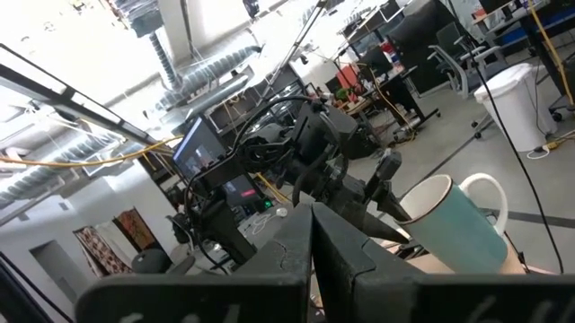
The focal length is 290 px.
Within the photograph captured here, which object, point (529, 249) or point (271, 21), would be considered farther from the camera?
point (271, 21)

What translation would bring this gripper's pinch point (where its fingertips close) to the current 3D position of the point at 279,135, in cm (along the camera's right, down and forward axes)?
(-1.9, -6.1, 34.5)

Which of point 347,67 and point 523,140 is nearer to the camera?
point 523,140

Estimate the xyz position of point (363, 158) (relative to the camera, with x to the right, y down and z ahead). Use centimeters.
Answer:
(131.5, -8.2, 491.4)

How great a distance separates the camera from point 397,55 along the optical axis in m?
4.358

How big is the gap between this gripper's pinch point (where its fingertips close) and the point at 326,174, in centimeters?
31.7

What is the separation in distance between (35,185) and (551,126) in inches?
241.07

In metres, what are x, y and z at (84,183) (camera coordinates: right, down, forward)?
(-3.276, 0.330, 4.705)

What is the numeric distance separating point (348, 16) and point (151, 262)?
465.1cm

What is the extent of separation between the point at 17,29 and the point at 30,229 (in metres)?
3.592

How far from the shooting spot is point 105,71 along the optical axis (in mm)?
3213

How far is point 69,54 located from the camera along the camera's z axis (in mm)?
2659

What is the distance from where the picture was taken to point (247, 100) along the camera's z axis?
5.060 metres

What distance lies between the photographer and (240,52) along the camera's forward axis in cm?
447.3

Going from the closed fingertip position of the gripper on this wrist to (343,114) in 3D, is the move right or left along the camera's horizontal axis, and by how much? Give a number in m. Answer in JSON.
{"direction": "right", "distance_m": 0.073}

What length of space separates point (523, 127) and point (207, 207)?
8.709 feet

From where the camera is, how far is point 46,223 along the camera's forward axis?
14.711 feet

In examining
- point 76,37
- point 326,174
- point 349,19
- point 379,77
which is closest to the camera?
point 326,174

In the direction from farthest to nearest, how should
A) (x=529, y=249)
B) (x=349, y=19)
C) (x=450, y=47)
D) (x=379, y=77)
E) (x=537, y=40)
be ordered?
(x=349, y=19) → (x=379, y=77) → (x=450, y=47) → (x=537, y=40) → (x=529, y=249)

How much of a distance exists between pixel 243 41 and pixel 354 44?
1.831 m

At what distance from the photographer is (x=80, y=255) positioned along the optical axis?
14.857ft

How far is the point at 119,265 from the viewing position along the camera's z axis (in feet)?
14.965

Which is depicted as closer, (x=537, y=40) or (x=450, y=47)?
(x=537, y=40)

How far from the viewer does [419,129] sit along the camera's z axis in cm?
453.0

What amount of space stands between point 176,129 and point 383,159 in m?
4.691

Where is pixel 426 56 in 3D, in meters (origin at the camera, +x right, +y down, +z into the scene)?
(2.056, -1.565, 4.222)

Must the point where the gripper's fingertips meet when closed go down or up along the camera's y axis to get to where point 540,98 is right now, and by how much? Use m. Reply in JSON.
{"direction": "up", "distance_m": 0.527}
